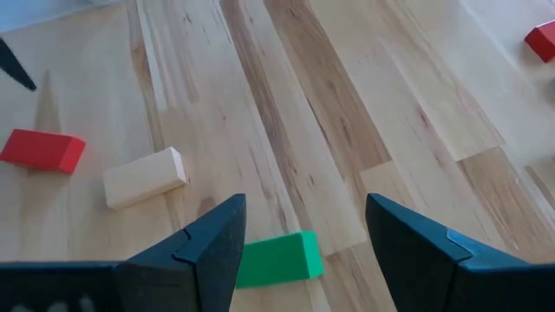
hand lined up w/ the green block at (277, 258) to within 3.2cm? no
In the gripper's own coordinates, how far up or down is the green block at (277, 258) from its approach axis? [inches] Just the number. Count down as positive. 3.1
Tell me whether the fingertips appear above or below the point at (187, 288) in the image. above
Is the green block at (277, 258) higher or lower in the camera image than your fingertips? lower
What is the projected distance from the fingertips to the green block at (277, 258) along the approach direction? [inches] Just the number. 2.4
